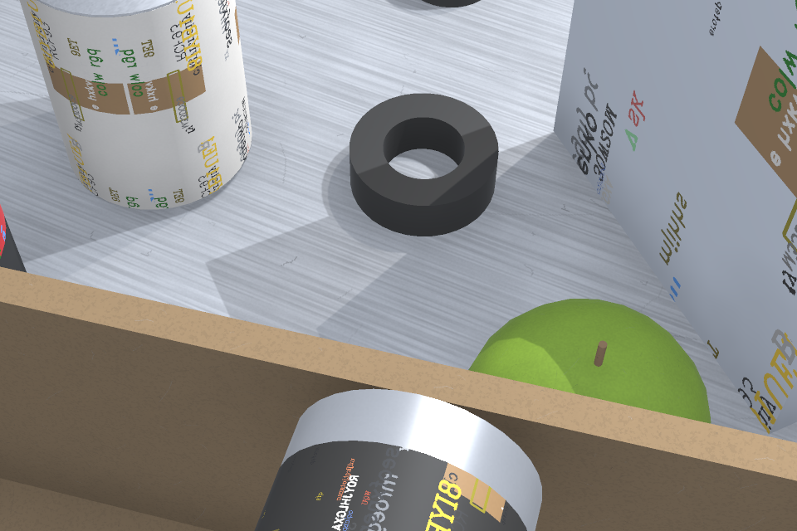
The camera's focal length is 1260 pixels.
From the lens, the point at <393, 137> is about 0.503 m away.
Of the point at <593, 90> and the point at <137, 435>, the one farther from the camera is the point at <593, 90>.
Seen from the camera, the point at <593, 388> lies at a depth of 0.367 m.
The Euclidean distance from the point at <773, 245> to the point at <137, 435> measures 0.203 m.
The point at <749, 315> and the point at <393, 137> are 0.159 m apart.
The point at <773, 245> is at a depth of 0.395 m.
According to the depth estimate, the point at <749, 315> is 0.424 m from the camera.
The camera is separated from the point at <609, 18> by 0.444 m.
